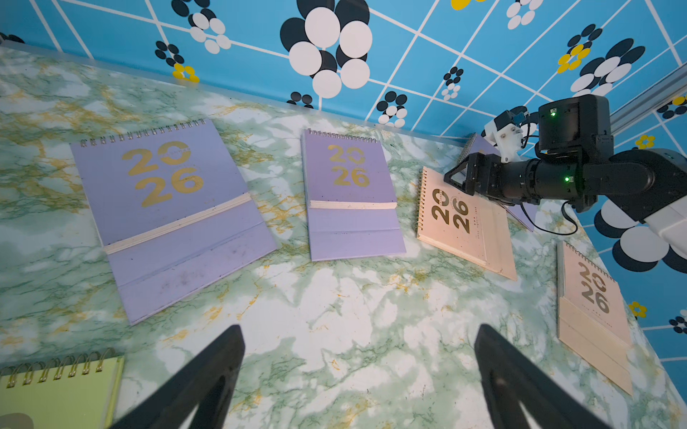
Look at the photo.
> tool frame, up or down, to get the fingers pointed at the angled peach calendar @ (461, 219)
down
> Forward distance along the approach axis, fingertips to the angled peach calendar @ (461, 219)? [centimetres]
33.7
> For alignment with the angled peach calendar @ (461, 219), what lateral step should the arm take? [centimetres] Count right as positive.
20.5
